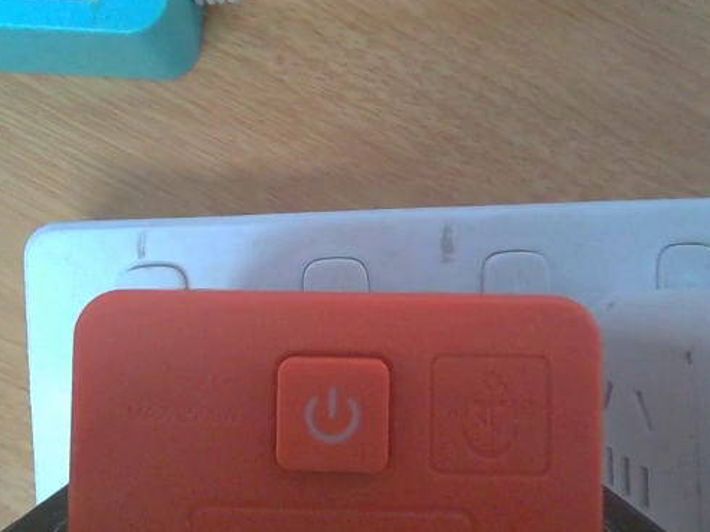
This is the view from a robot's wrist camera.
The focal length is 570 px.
From the viewpoint of this photo, pixel <571, 39> is 16.5 cm away.
From the viewpoint of this photo, pixel <5, 188> is 15.5 cm away.
From the viewpoint of this photo, pixel <272, 222> is 12.6 cm away.
From the viewpoint of this photo, pixel <445, 136> is 16.3 cm away.
From the viewpoint of this photo, pixel <628, 156> is 16.6 cm away.
